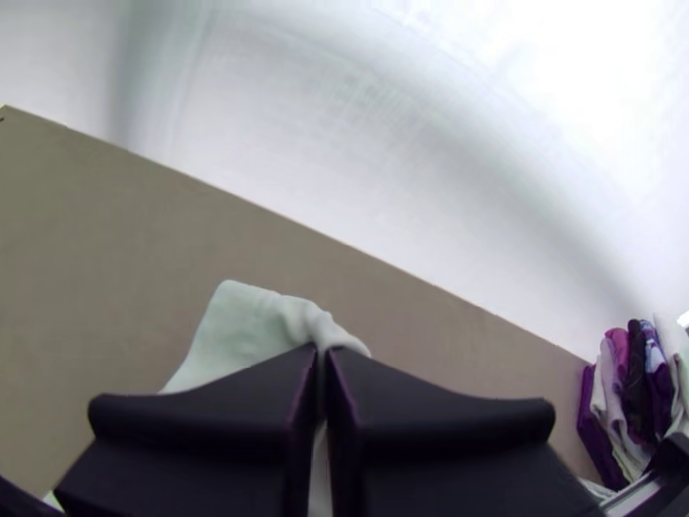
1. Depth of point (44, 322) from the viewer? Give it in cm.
13.9 cm
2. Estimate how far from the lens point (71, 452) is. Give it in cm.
11.1 cm
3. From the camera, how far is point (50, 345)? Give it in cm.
13.5 cm
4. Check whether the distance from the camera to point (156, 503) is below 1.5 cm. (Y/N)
N
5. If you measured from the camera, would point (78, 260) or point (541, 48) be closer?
Point (78, 260)
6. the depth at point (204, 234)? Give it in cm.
24.1 cm
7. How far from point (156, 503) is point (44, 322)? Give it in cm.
19.9 cm
